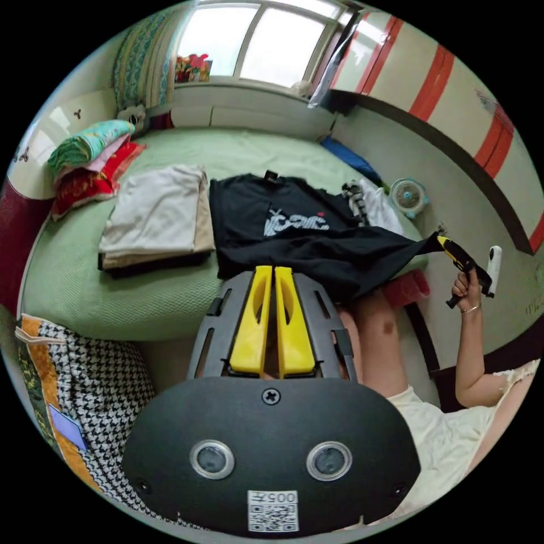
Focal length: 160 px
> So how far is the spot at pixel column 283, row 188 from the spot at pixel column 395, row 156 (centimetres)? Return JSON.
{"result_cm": 124}
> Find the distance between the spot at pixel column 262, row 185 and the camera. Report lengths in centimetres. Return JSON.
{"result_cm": 59}
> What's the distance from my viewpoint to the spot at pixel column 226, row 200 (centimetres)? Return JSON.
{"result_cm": 50}
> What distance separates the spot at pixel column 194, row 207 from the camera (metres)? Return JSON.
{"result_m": 0.39}
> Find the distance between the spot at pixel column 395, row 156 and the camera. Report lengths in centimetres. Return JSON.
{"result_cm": 89}
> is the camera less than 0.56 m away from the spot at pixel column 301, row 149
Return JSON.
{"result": false}
